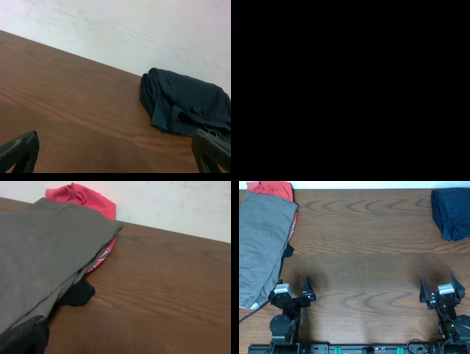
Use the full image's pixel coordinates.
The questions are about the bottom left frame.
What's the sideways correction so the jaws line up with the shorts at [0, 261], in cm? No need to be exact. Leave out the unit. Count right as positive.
-23
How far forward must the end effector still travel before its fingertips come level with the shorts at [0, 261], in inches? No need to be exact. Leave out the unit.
8
